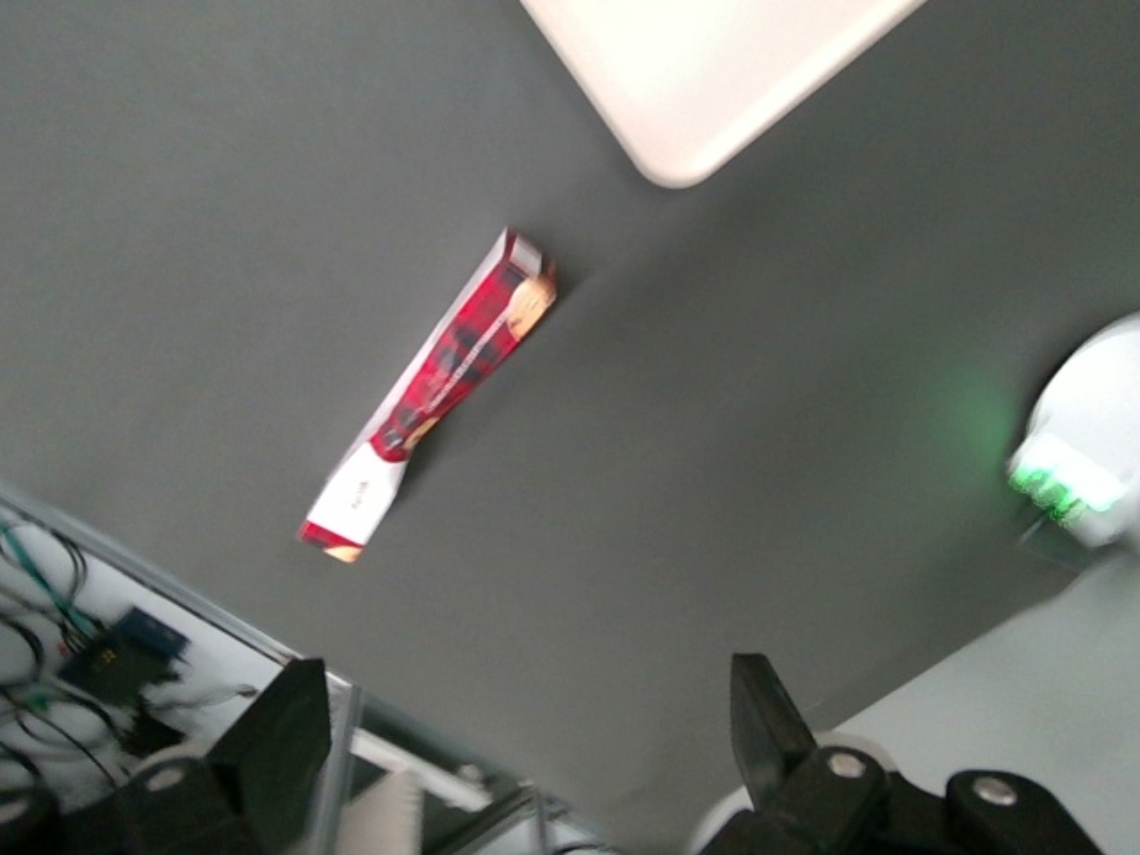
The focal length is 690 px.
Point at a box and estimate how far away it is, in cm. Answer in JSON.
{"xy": [437, 392], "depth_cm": 46.1}
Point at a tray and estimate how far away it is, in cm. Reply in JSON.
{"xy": [713, 72], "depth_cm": 44.5}
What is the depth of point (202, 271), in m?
0.471
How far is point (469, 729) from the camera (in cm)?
71.1
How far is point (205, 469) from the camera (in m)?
0.540
